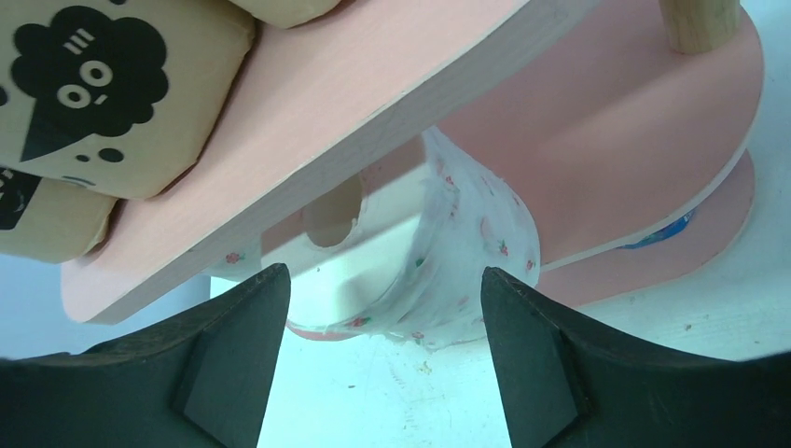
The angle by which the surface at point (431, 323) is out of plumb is 1 degree.
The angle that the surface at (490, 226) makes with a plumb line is 2 degrees.
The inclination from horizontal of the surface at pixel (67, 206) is 85 degrees.
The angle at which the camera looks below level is 47 degrees.
